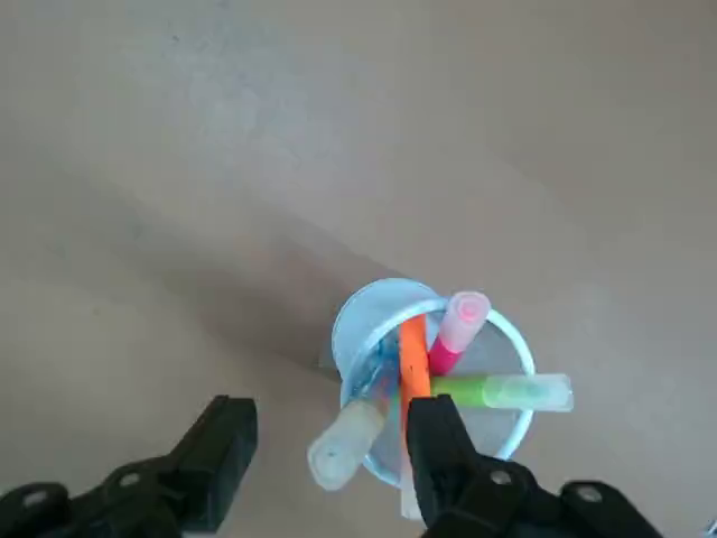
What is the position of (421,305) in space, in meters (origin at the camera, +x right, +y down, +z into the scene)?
(0.025, 0.013, 0.179)

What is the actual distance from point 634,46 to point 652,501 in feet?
1.079

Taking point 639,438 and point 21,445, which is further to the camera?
point 639,438

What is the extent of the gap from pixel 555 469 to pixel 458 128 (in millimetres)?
249

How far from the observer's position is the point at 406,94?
0.261 metres

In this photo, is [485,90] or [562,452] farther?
[562,452]

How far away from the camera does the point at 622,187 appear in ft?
0.953

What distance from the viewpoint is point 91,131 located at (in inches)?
9.33

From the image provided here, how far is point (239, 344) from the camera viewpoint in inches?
10.43

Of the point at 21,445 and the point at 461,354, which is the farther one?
the point at 21,445

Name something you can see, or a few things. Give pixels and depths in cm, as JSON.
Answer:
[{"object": "pink pen", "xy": [458, 326], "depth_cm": 16.8}, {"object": "orange pen", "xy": [416, 358], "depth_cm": 18.8}, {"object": "green marker", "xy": [497, 392], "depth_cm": 18.5}]

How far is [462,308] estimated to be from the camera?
0.163 meters

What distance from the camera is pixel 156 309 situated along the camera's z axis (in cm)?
25.5

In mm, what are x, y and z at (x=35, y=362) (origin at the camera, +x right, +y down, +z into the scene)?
(-189, 51, 248)

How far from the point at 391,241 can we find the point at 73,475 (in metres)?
0.240

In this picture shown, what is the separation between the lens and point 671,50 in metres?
0.283

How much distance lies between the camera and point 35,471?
0.256 m

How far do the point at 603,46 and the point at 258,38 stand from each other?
21.6cm
